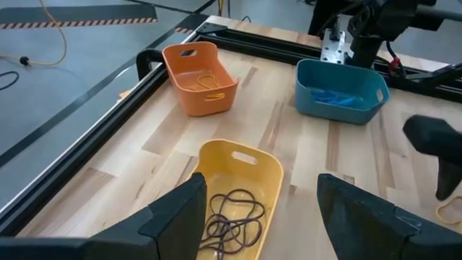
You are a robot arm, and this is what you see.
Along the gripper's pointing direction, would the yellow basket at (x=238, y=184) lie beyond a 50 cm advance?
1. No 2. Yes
1.
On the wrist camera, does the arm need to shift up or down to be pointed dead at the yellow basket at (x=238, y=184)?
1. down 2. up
1.
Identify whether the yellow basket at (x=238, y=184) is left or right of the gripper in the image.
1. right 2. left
2.
